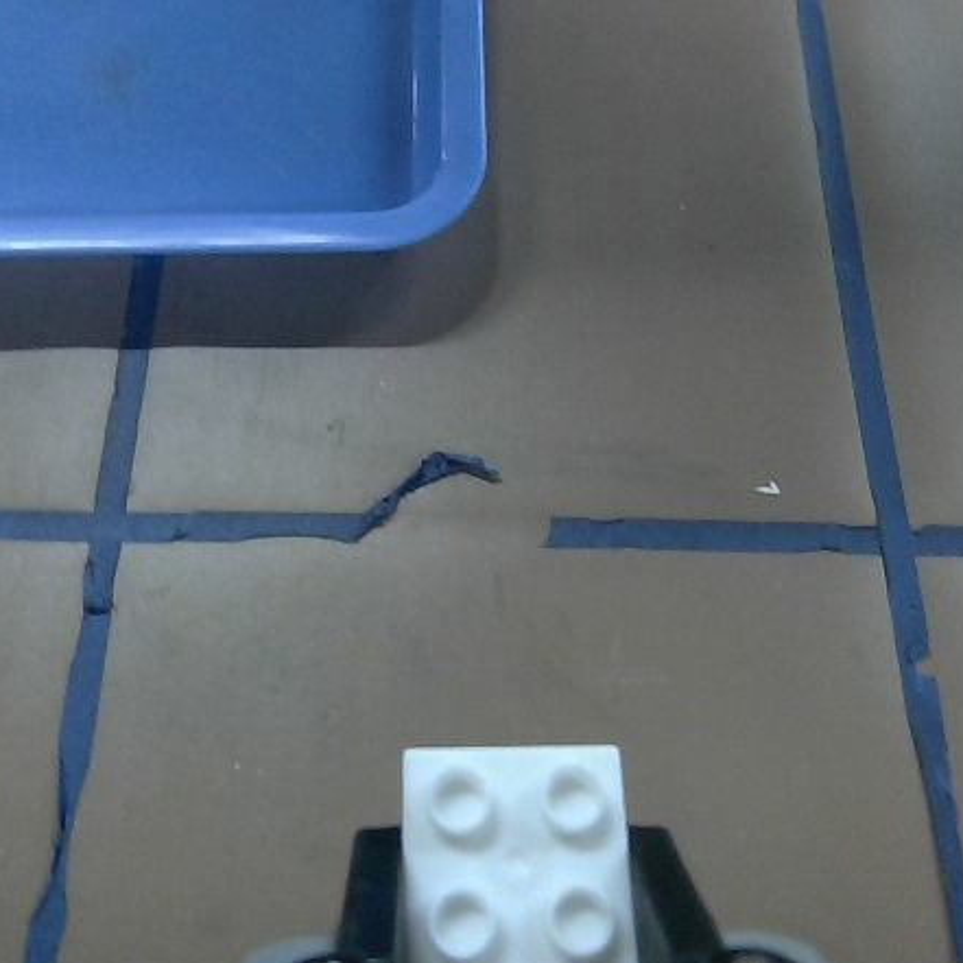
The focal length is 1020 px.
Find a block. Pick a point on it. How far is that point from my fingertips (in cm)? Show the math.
Where the fingertips would meet: at (511, 889), depth ≈ 16.0 cm
Block: at (516, 874), depth ≈ 14.1 cm
Forward = object depth − fingertip depth = 14.1 − 16.0 = -1.9 cm
Right of the fingertips ≈ -0.1 cm
Down from the fingertips ≈ -0.9 cm
Distance = √(forward² + right² + down²) = √((-1.9)² + (-0.1)² + (-0.9)²) = 2.1 cm
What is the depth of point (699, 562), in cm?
30.4
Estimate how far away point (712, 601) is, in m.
0.300
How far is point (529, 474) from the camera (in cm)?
31.6
